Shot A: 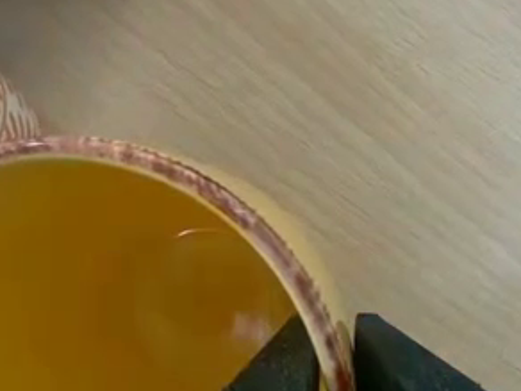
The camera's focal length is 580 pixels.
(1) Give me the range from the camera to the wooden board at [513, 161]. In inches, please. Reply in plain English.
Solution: The camera is 7.1 inches from the wooden board at [513, 161].
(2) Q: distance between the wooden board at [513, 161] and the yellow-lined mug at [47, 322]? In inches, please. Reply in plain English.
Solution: Estimated: 5.7 inches.
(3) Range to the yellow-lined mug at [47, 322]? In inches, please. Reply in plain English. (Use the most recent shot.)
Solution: Its depth is about 5.6 inches.
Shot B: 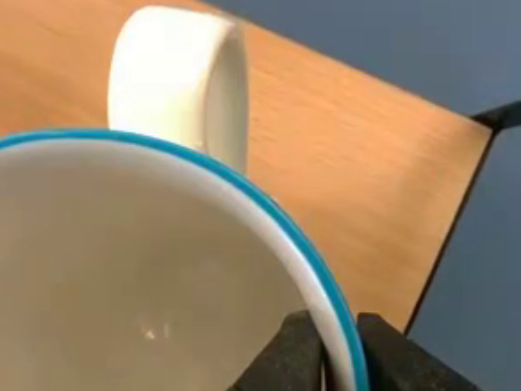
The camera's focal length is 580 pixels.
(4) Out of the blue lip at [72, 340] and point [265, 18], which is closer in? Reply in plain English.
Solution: The blue lip at [72, 340] sits closer.
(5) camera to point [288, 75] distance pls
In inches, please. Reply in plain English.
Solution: Somewhere near 7.8 inches.
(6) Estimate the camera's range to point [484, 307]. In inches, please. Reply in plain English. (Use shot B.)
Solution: I'd estimate 9.8 inches.
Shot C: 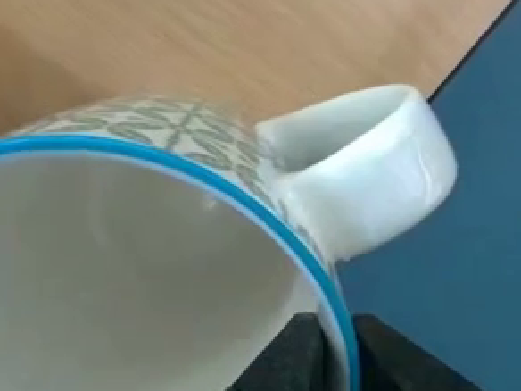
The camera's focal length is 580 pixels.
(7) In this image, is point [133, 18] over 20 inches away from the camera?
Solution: No.
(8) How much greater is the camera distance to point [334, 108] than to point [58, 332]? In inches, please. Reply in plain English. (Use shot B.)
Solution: That's about 3.1 inches.
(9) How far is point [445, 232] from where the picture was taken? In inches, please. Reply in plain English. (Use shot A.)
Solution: It's roughly 7.3 inches from the lens.
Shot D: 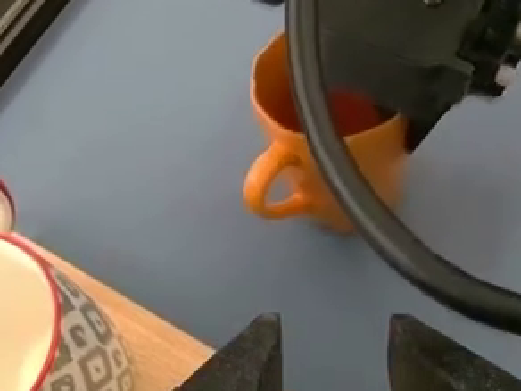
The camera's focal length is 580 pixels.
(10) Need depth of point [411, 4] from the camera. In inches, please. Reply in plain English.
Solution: I'd estimate 7.3 inches.
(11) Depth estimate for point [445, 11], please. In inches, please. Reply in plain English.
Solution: The camera is 7.2 inches from point [445, 11].
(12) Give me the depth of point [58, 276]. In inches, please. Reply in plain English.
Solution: Around 9.1 inches.
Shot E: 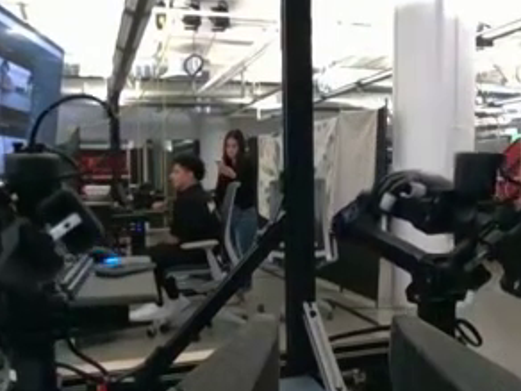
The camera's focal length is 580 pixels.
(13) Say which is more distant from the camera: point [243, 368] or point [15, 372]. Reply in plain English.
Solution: The more distant is point [15, 372].
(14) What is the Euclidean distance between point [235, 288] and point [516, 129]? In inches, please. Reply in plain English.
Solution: ~187.1 inches
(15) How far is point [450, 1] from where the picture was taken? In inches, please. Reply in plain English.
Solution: Its depth is about 160.8 inches.
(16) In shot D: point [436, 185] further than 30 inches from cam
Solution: No.
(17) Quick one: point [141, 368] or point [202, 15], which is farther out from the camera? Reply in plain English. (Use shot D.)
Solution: That's point [202, 15].
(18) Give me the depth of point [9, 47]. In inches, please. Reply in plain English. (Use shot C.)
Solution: Around 7.3 inches.
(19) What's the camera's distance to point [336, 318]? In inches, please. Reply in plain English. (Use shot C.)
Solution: It's 3.5 inches away.
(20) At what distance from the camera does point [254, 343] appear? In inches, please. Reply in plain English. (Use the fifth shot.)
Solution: It's 3.5 inches away.
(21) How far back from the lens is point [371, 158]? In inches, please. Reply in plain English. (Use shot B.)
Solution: Close to 7.8 inches.
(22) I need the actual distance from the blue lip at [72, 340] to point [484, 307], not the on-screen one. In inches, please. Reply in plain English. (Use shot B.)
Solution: ~7.5 inches
